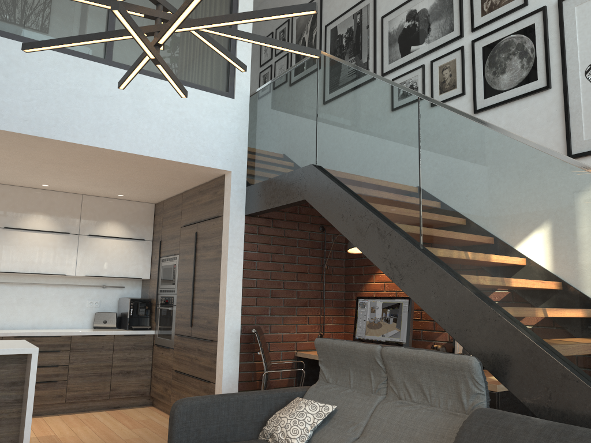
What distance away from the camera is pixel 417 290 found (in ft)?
9.60

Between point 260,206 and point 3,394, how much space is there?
2.42 m

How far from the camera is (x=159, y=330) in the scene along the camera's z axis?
6.43 metres

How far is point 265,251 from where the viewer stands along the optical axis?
4.84 metres

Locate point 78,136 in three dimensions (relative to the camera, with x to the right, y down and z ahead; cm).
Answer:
(-170, -67, 400)

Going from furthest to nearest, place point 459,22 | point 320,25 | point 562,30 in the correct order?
point 320,25 > point 459,22 > point 562,30

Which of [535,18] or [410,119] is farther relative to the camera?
[535,18]

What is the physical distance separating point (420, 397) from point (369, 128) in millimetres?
1763

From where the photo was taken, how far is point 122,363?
18.8ft

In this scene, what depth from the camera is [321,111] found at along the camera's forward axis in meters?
3.99

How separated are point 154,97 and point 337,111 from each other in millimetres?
1651

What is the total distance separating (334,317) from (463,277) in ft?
8.60

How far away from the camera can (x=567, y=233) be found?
2.29 m

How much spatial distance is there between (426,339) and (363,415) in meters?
1.68

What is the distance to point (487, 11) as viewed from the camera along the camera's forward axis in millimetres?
4181

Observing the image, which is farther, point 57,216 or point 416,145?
point 57,216

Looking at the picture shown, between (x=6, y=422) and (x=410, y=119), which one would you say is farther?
(x=6, y=422)

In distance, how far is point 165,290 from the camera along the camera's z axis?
5.81 meters

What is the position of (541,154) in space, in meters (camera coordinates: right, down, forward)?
(1.17, -0.32, 2.44)

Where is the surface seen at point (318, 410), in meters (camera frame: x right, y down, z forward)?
(0.14, 1.11, 2.99)

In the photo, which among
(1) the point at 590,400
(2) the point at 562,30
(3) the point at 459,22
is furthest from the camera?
(3) the point at 459,22

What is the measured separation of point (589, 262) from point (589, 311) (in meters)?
0.21

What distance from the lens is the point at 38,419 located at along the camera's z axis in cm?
510
